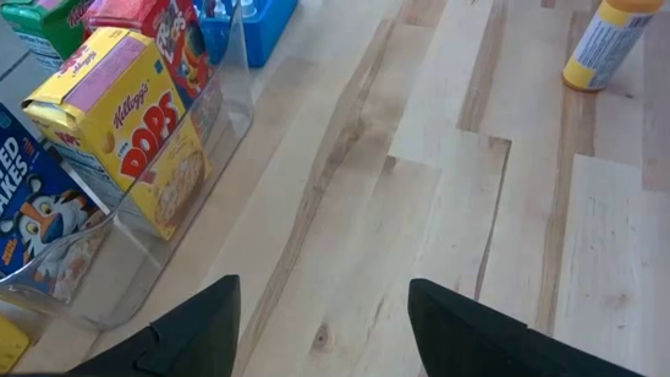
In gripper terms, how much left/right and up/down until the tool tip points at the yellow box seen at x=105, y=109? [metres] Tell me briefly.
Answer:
About 0.108 meters to the left and 0.041 meters up.
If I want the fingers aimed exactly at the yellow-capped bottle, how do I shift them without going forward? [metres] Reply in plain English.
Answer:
0.222 meters to the right and 0.097 meters up, then it's aligned.
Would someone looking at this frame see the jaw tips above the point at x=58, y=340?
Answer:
Yes.
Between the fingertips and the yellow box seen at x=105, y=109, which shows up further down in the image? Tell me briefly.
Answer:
The fingertips are further down in the image.
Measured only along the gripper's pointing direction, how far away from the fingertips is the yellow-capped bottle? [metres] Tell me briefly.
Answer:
Estimated 0.213 meters.
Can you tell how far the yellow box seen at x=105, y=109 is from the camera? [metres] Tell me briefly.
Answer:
Roughly 0.207 meters from the viewpoint.
